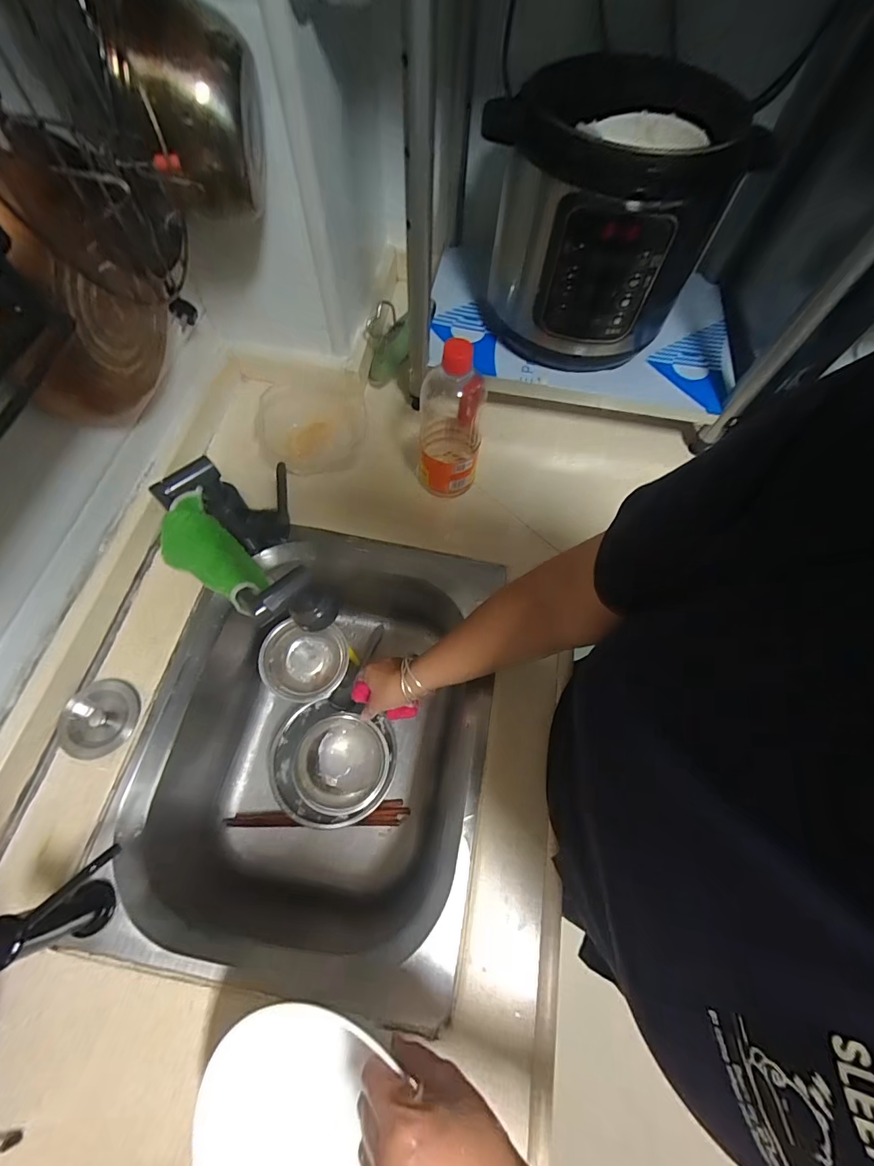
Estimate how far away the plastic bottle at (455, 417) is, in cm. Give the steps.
Endpoints: (458, 337), (442, 497)
True size ~ 21.4 cm
Apparent size = sqrt((458 - 442)**2 + (497 - 337)**2) = 161 px
Focal length ~ 430 px
Distance = focal length * true size / apparent size = 430 * 21.4 / 161 = 57.2 cm
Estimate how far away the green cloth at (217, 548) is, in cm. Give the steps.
Endpoints: (166, 510), (251, 615)
True size ~ 14.0 cm
Apparent size = sqrt((251 - 166)**2 + (615 - 510)**2) = 135 px
Distance = focal length * true size / apparent size = 430 * 14.0 / 135 = 44.6 cm
